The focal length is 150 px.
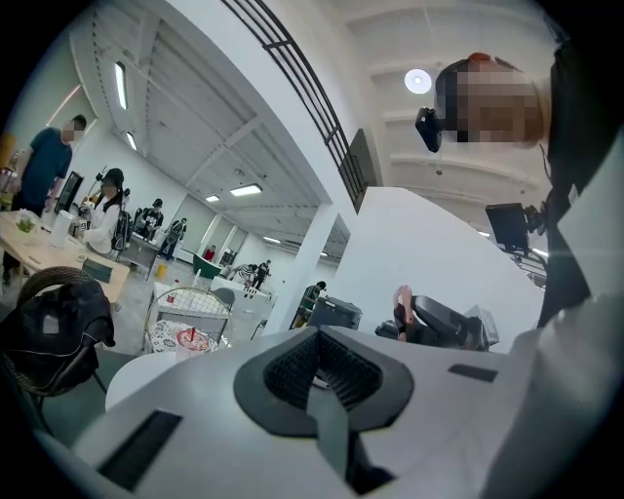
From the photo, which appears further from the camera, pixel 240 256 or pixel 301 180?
pixel 240 256

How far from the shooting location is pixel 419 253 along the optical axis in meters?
2.126

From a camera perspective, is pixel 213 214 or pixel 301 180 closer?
pixel 301 180

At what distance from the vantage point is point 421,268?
204.2cm

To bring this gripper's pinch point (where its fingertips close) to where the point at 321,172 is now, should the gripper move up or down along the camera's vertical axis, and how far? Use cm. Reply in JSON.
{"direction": "up", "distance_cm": 104.7}

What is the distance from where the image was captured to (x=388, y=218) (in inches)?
101.32

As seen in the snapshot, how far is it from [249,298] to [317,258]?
251.3 centimetres

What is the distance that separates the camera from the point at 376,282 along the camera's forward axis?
2301 millimetres

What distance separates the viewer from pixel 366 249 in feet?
8.471

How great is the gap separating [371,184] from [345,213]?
3268 millimetres

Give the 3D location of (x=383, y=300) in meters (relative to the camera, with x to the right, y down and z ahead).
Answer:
(1.122, 0.798, 2.148)

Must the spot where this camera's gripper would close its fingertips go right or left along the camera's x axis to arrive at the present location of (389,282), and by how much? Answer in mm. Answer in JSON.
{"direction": "right", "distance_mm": 1232}

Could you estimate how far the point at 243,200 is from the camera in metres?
3.976

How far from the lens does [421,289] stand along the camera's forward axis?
1.945 m

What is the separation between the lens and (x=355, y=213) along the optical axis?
2802 millimetres

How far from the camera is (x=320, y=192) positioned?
200.2 cm

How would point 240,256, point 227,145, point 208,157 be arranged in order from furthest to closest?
point 240,256
point 208,157
point 227,145

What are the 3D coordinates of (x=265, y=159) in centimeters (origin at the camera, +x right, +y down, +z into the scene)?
(-75.1, -144.8, 204.0)

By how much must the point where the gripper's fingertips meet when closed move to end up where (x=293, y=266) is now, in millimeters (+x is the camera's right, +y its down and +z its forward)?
(-274, 164, 1886)

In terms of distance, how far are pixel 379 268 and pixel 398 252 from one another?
420 millimetres

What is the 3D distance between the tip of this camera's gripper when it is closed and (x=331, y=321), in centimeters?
170.7

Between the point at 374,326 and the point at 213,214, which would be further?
the point at 213,214

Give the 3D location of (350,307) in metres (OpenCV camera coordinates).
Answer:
(0.465, 0.711, 1.739)

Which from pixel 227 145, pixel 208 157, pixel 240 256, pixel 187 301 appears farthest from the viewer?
pixel 240 256

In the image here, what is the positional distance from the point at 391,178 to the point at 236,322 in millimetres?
6329

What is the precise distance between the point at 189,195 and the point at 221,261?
8.870 ft

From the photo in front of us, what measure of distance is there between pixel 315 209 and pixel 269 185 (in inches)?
41.46
